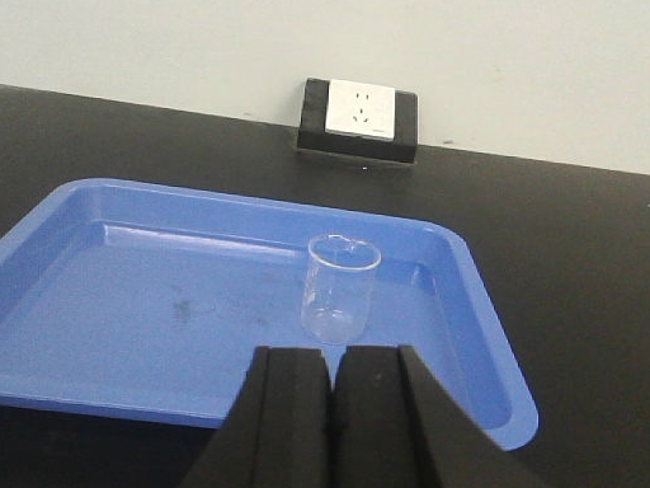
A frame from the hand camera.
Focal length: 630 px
Question: Do you have the blue plastic tray in sight? True or false?
Answer: True.

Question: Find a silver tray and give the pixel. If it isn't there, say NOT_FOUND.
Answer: NOT_FOUND

